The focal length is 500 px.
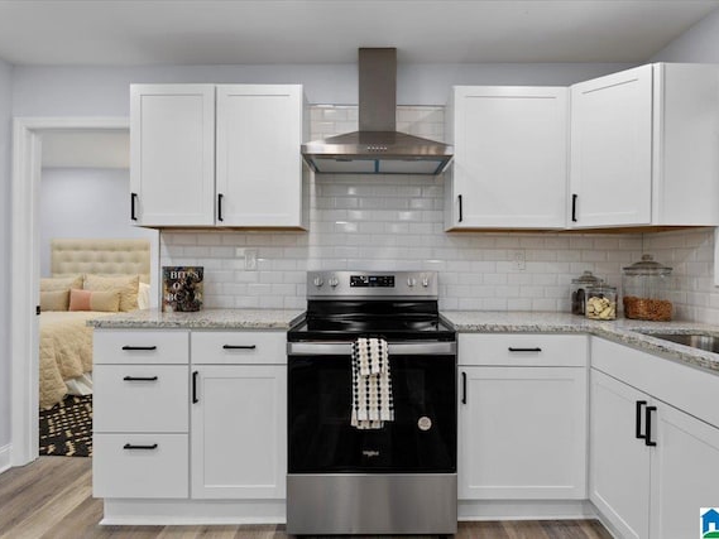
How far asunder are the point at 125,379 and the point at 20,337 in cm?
118

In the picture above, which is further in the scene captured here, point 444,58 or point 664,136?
point 444,58

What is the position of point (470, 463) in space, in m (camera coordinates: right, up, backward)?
(0.52, -0.91, -2.29)

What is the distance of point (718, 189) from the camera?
88.0 inches

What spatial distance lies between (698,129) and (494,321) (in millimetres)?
1288

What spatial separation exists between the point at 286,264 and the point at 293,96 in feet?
3.11

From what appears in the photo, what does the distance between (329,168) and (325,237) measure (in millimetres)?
416

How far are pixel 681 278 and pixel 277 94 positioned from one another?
2.32 metres

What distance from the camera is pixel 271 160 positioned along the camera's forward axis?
2.62 meters

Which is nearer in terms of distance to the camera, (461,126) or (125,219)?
(461,126)

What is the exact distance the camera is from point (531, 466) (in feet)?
7.48

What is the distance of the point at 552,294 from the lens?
9.53 feet

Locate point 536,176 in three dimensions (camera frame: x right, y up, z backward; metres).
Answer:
(0.93, 0.49, -2.58)

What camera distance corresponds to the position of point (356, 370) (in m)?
2.15

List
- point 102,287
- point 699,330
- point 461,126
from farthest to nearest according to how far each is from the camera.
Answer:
point 102,287
point 461,126
point 699,330

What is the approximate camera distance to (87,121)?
119 inches

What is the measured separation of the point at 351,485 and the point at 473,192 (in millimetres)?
1556

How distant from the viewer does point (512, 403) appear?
2.28 metres

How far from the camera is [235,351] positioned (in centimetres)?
231

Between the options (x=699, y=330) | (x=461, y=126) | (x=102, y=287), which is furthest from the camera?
(x=102, y=287)

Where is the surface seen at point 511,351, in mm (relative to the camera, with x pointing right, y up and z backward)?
(707, -382, -2281)

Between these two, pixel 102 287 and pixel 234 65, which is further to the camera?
pixel 102 287

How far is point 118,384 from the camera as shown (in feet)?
7.69
